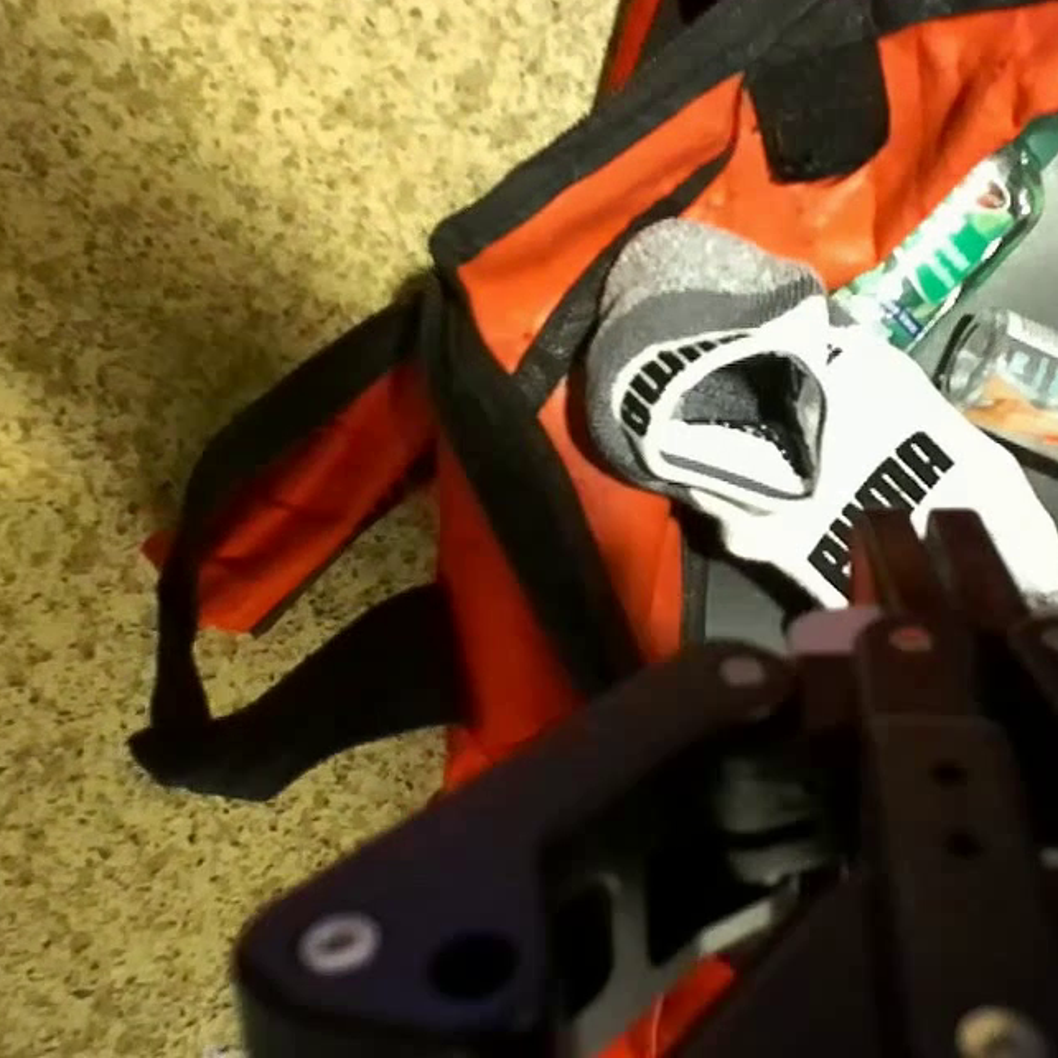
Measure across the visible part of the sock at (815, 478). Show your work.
True size ≈ 7.0 cm
Edges: (759, 561), (903, 352)
Size in the image = √((903 − 759)² + (561 − 352)²) = 254 px
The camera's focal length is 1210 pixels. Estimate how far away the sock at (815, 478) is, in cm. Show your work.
Distance from the camera = focal length × true size ÷ size in the image = 1210 × 7.0 ÷ 254 = 33.3 cm
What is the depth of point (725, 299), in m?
0.30
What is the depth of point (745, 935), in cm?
12.2
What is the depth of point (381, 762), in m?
0.38
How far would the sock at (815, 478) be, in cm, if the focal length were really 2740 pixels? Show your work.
Distance from the camera = focal length × true size ÷ size in the image = 2740 × 7.0 ÷ 254 = 75.5 cm
